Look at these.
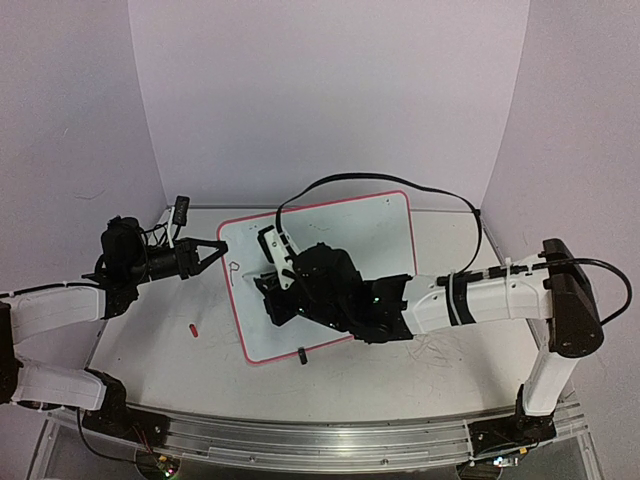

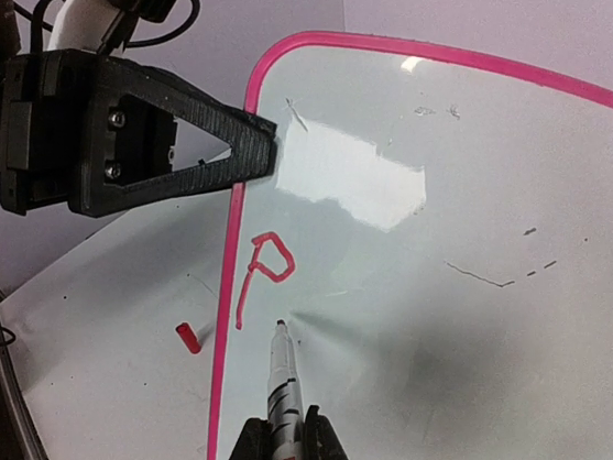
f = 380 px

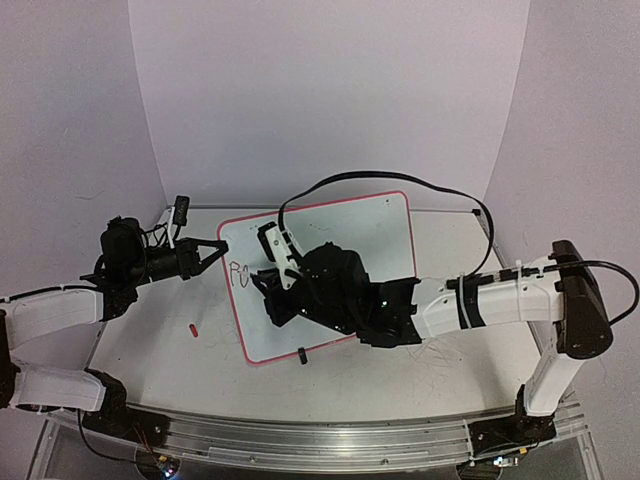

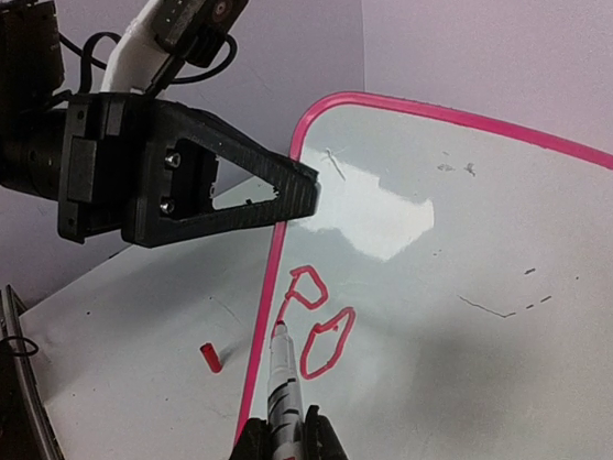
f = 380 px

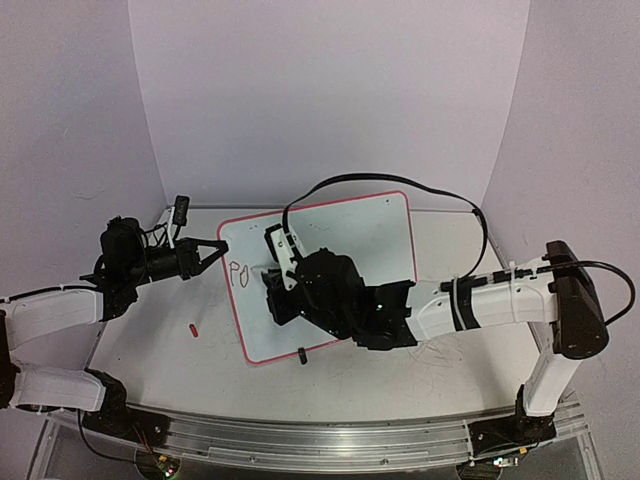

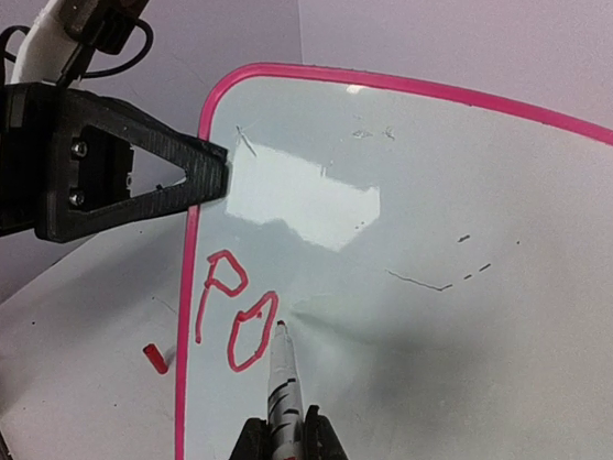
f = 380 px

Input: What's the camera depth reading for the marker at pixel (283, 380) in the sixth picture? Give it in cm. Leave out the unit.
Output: 10.2
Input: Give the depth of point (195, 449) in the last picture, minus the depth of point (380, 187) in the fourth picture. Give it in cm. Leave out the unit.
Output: 2.4
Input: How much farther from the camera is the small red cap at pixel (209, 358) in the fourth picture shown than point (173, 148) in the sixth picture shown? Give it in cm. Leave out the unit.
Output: 20.3
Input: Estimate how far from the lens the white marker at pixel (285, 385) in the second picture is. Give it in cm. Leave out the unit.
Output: 10.4
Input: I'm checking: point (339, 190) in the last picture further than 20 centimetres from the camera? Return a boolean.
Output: false
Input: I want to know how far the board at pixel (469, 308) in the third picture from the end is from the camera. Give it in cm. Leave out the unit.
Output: 14.6
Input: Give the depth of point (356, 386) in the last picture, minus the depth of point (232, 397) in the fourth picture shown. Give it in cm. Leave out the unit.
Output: -18.8
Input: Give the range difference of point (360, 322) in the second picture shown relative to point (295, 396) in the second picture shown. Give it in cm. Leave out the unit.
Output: 4.3
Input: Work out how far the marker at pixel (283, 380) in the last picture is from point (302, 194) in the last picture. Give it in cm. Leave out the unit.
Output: 7.3
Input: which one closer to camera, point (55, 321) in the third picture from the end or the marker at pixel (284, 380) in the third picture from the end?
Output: marker at pixel (284, 380) in the third picture from the end
